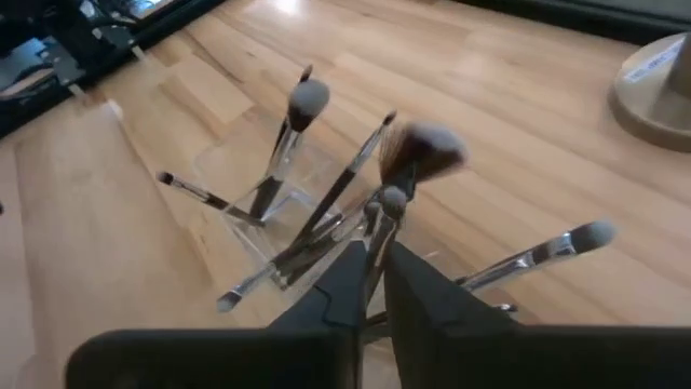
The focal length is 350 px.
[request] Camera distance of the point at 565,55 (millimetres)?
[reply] Around 309 mm.
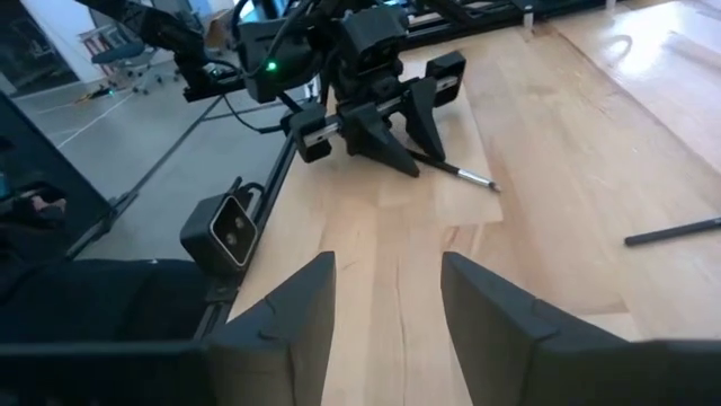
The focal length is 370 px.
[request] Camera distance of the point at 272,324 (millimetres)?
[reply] Around 63 mm.
